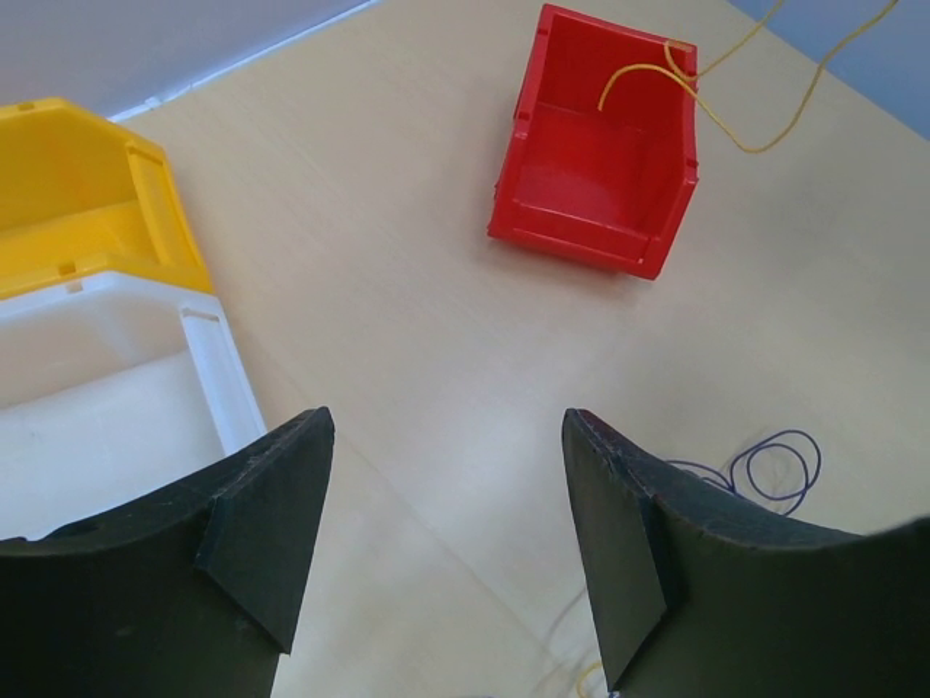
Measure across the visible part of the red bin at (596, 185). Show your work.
Physical size ≈ 12.1 cm
Opposite edges: (514, 119), (697, 168)
Size in pixels = √((697 − 514)² + (168 − 119)²) = 189 px
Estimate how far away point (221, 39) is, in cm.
43.1
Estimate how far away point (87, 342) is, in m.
0.294
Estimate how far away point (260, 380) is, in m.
0.340
